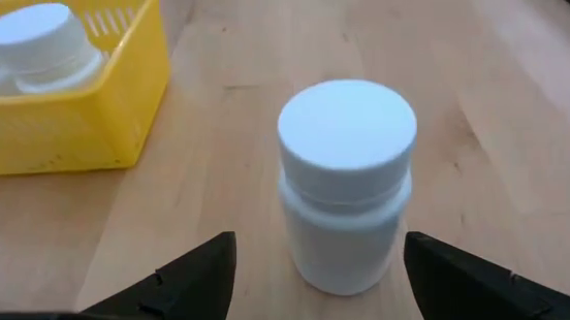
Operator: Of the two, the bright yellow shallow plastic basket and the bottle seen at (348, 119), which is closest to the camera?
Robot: bottle
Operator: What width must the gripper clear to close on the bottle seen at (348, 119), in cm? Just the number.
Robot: 3.8
